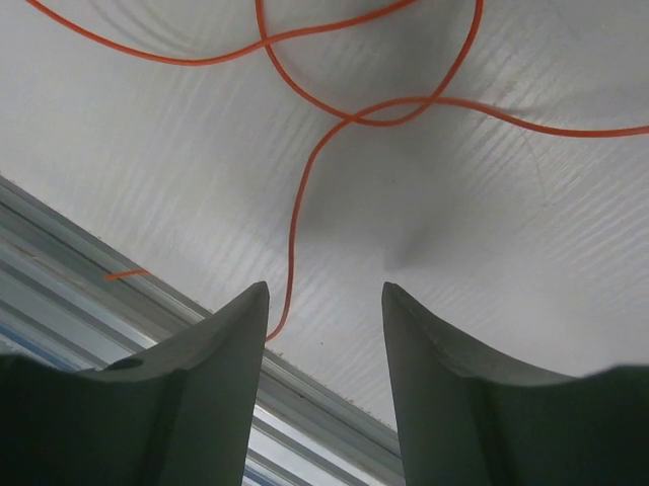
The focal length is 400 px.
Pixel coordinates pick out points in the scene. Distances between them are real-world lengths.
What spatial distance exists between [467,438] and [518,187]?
0.10 m

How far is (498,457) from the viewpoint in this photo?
0.06 metres

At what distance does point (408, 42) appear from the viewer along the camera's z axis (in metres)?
0.12

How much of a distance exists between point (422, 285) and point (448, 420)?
0.10 meters

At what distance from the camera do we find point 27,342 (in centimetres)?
22.4

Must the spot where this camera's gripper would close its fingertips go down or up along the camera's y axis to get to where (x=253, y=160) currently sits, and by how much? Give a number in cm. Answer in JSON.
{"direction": "up", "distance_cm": 5.0}

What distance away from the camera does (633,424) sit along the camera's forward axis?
3.2 centimetres

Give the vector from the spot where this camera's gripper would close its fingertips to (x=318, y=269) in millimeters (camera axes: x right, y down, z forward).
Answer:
(-1, -9, 15)

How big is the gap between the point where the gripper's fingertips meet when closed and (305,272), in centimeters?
2.0

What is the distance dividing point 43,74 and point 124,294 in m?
0.10

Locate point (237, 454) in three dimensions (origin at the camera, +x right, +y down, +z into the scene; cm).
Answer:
(-2.3, 5.3, 10.2)

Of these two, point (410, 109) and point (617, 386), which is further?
point (410, 109)

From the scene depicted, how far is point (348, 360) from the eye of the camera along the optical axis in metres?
0.19

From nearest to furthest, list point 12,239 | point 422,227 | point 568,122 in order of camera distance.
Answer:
point 568,122 < point 422,227 < point 12,239

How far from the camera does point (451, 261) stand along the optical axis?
152mm

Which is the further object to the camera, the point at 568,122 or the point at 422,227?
the point at 422,227

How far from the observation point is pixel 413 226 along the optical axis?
147 mm

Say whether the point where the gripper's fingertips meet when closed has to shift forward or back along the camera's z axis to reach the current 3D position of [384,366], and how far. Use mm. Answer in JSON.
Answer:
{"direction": "forward", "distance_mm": 35}

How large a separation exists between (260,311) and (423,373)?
2.52 inches

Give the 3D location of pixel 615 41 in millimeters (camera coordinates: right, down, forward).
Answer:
(80, -58, 109)

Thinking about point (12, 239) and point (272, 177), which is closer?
point (272, 177)

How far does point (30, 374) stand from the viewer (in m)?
0.04

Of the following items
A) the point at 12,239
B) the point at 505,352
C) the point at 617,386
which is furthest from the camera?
the point at 12,239

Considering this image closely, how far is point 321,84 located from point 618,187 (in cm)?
10.2

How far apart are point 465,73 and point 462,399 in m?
0.10

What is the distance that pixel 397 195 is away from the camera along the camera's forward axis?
143mm

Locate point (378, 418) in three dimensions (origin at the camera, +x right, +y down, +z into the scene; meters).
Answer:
(0.027, 0.088, 0.204)
